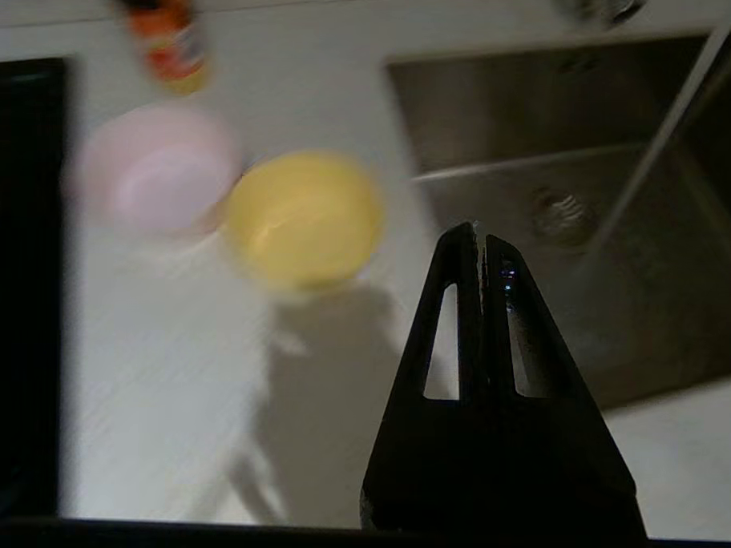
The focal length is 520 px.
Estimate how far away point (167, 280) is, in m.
0.42
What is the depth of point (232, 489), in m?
0.35
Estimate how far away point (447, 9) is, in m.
0.61
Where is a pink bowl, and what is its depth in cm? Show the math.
Pixel: (159, 168)
Endpoints: (130, 230), (187, 102)
Apparent size = √((187 − 130)² + (230 − 102)²) = 140 px
Real size ≈ 12.2 cm
Depth = focal length × real size ÷ apparent size = 520 × 12.2 ÷ 140 = 45.3 cm
